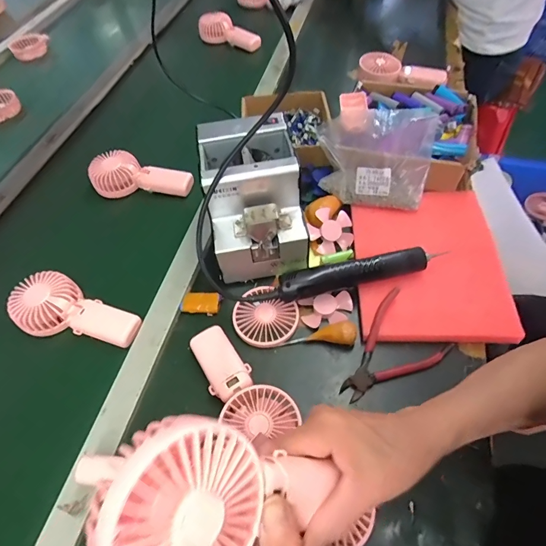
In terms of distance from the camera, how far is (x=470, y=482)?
0.375m

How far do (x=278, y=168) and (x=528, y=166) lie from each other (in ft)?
2.251

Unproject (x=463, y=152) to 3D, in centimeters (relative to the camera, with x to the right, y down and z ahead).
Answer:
(28.8, -18.2, 56.0)

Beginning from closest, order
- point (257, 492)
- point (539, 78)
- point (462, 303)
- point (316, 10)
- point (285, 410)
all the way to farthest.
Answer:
point (257, 492)
point (285, 410)
point (462, 303)
point (316, 10)
point (539, 78)

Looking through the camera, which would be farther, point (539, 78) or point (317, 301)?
point (539, 78)

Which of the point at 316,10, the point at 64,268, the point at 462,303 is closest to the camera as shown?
the point at 462,303

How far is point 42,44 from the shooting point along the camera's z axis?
3.140 feet

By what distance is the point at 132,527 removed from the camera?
0.188 m

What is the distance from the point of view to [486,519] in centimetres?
36.3

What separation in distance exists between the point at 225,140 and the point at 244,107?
24.7 cm

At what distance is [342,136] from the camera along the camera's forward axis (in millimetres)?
617

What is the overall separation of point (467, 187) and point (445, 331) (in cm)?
28.0

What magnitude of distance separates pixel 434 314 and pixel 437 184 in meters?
0.227

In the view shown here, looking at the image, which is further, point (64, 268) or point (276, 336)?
point (64, 268)

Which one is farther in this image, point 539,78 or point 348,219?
point 539,78

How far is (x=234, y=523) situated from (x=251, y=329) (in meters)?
0.293

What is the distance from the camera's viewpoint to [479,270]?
483mm

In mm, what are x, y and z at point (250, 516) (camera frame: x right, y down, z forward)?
(-13, 137, 208)

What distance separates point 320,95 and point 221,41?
409mm

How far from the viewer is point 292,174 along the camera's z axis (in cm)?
46.6

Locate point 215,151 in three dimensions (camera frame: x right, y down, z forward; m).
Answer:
(-0.080, -0.168, 0.510)

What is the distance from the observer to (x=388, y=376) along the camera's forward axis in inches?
17.36

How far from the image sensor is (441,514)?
364mm
